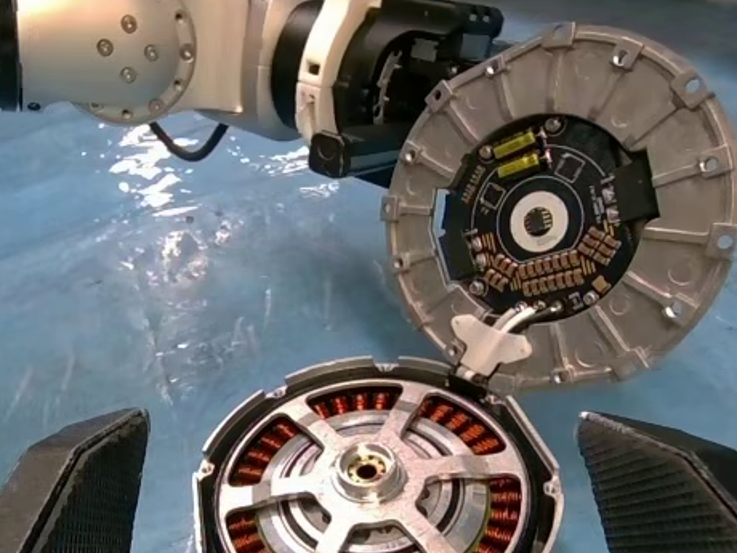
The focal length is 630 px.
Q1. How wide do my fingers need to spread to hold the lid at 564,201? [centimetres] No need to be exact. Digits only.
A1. 9

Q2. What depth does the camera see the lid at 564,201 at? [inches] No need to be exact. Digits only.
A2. 6

